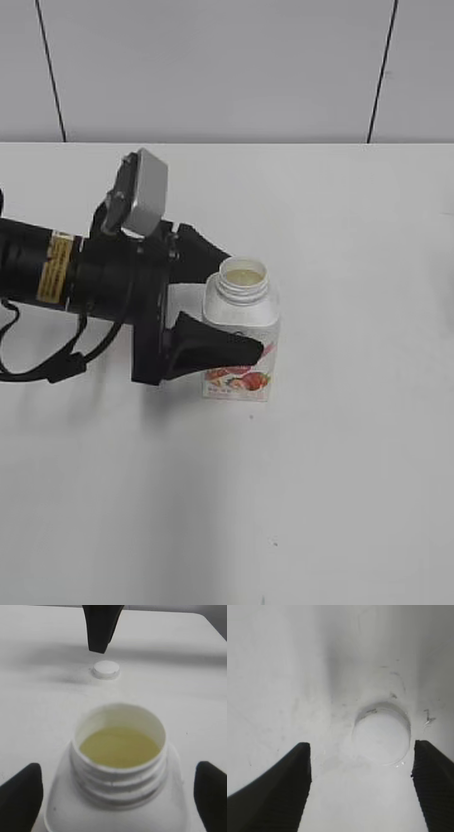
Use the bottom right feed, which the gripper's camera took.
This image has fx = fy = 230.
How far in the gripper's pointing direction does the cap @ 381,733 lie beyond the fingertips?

3.2 centimetres

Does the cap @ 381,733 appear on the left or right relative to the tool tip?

right

